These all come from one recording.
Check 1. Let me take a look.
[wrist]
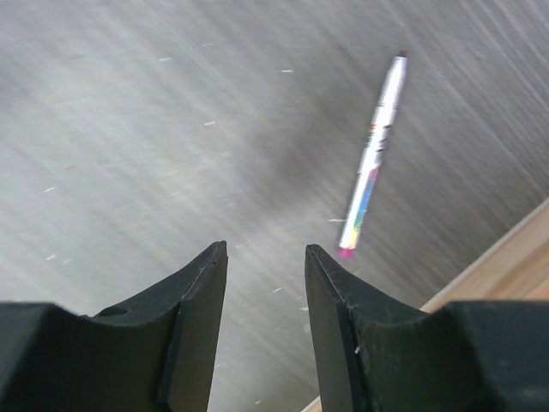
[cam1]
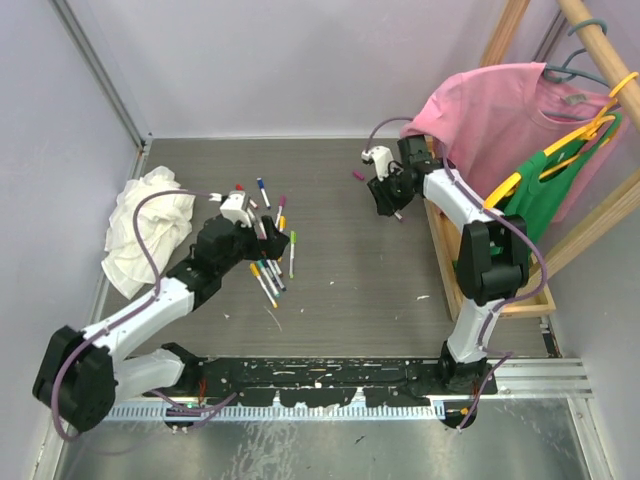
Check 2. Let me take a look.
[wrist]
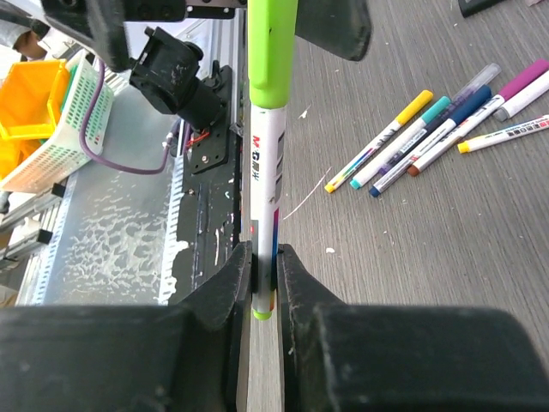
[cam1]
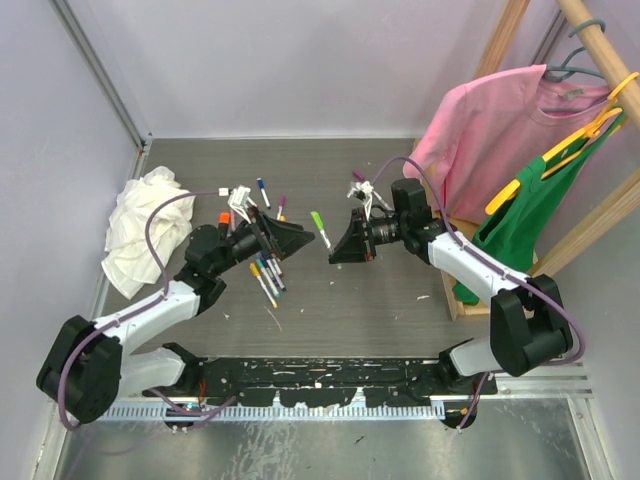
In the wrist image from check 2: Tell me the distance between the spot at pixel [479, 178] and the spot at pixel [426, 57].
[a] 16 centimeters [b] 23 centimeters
[a] 16 centimeters
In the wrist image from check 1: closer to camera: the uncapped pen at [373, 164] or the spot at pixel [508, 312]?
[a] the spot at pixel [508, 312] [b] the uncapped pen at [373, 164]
[a] the spot at pixel [508, 312]
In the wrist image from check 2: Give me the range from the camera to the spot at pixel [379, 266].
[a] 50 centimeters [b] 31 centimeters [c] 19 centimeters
[b] 31 centimeters
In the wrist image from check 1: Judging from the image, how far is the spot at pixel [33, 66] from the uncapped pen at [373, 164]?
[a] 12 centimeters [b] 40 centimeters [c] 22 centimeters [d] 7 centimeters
[c] 22 centimeters
